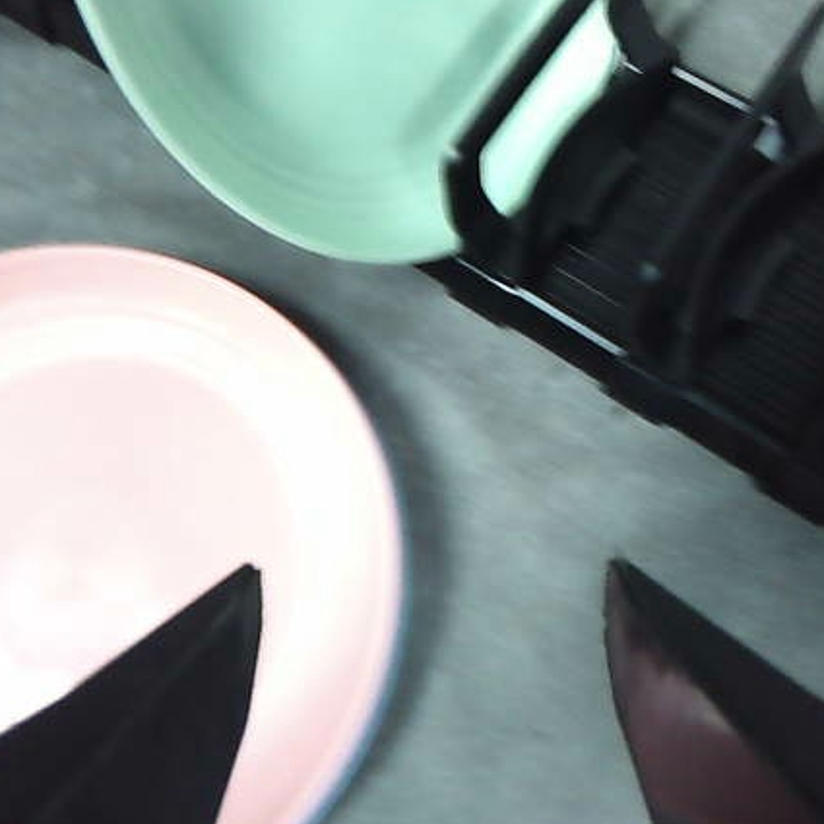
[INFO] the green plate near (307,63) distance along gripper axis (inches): 7.2
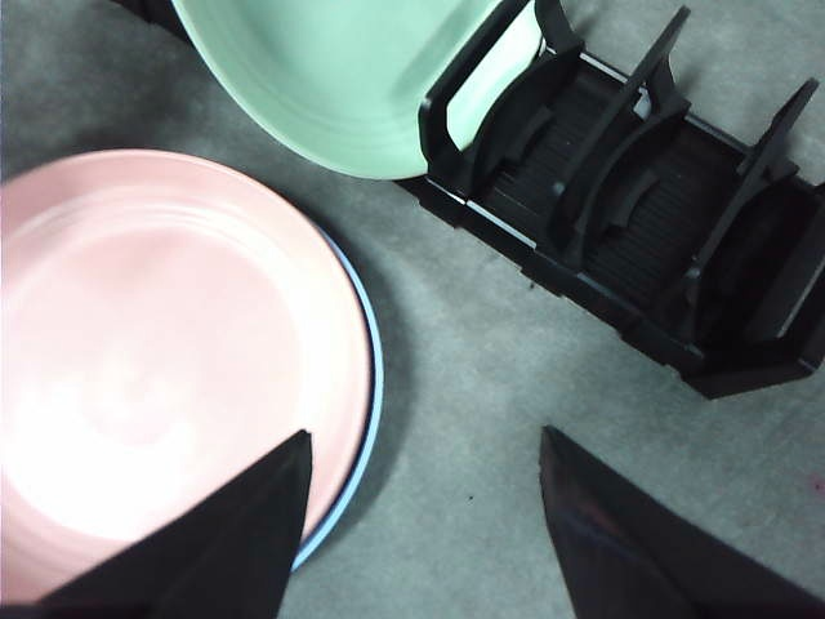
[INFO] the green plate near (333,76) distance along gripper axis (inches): 6.9
